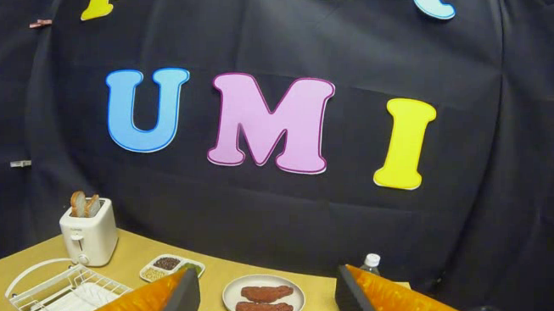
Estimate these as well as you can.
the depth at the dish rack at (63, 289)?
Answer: 17.4 inches
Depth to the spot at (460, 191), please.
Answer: 29.7 inches
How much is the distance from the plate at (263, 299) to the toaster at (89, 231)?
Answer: 18.7 inches
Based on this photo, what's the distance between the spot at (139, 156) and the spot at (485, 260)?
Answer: 47.5 inches
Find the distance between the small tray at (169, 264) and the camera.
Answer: 26.3 inches
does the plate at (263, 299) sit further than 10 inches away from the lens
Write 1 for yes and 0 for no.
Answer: 1
